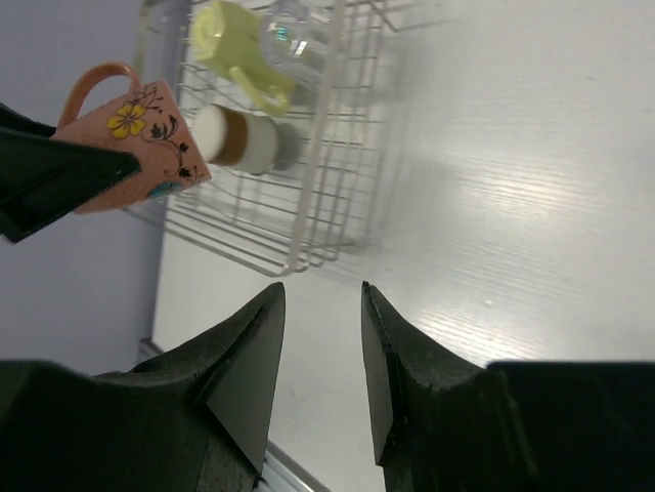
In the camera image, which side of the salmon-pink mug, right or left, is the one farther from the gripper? Left
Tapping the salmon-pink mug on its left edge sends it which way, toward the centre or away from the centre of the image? Toward the centre
